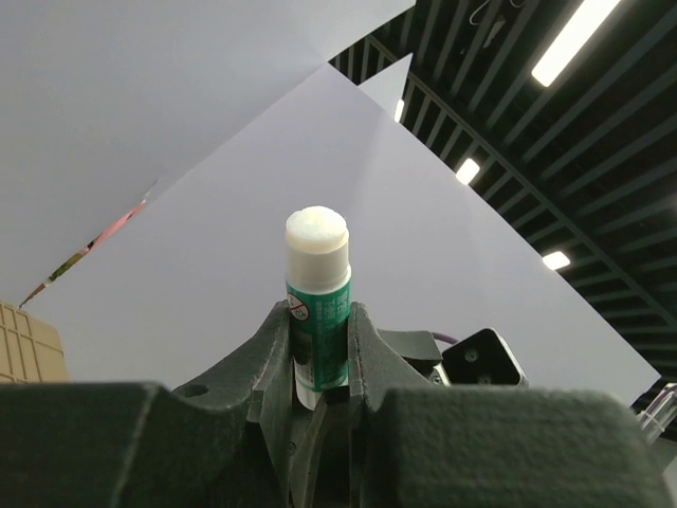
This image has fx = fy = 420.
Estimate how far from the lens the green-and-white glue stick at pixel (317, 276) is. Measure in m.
About 0.119 meters.
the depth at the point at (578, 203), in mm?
About 2444 millimeters.
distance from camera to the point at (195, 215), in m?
About 0.919 meters.
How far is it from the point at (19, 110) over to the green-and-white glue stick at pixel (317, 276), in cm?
About 66.6 centimeters.
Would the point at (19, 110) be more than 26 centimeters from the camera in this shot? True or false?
True.
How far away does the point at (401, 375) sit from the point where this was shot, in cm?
About 8.2 centimeters.
